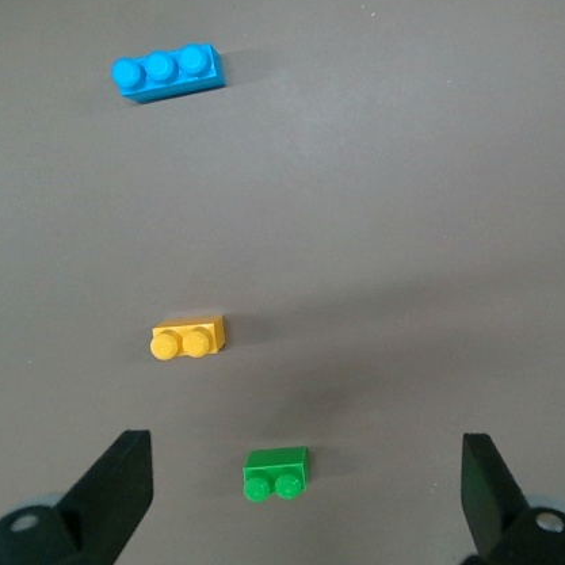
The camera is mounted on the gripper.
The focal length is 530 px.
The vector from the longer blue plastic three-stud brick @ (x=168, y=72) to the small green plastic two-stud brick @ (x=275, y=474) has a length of 0.405 meters.
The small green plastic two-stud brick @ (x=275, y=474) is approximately 0.065 meters in width.
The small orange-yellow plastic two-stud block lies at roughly 0.508 meters from the camera.
